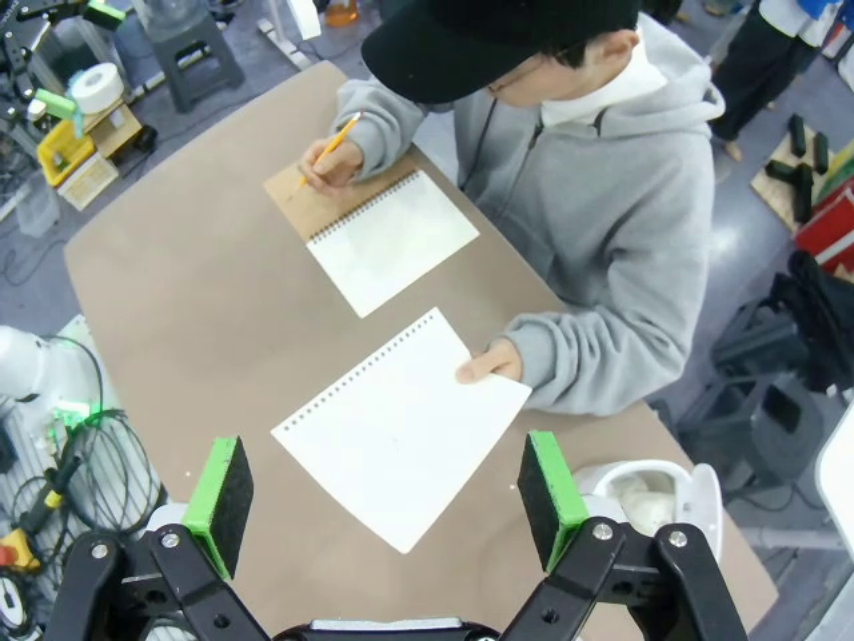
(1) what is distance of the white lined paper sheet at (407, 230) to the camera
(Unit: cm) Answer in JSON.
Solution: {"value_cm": 68.6}
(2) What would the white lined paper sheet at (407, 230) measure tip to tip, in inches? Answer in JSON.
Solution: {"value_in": 8.2}
